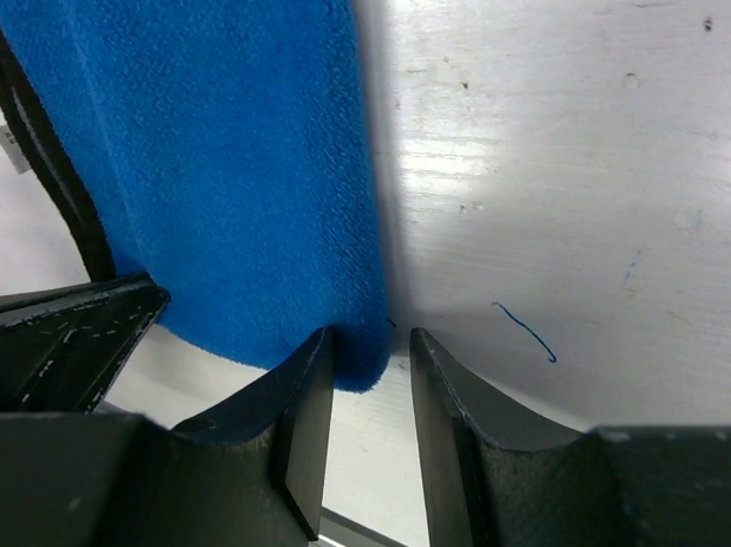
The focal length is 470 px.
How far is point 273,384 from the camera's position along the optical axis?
0.316 ft

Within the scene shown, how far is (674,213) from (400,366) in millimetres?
96

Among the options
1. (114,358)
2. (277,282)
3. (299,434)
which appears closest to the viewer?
(299,434)

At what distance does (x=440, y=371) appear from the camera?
10.3cm

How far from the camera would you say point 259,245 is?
0.522 ft

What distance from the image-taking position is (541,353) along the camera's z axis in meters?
0.13

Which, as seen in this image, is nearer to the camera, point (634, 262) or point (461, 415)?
point (461, 415)

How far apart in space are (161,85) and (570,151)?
4.64 inches

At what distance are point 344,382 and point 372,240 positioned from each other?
0.06 m

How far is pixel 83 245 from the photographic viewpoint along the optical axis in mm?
205

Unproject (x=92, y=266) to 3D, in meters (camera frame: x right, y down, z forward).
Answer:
(-0.121, -0.003, 0.208)

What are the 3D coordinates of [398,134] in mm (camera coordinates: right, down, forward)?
(9, -37, 123)

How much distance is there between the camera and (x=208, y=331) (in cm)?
19.6

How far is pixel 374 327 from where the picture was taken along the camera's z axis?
0.15 meters

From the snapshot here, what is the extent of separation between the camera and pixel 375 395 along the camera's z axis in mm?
177

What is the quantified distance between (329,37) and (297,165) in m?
0.04

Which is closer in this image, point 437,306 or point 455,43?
point 455,43

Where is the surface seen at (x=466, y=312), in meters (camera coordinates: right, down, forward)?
(0.030, 0.012, 0.138)

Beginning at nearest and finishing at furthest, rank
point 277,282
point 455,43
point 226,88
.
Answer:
1. point 455,43
2. point 226,88
3. point 277,282

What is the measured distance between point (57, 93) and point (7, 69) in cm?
1.9

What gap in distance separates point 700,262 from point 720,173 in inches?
0.78

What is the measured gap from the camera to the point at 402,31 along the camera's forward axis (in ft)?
0.36

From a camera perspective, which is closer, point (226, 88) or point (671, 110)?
point (671, 110)
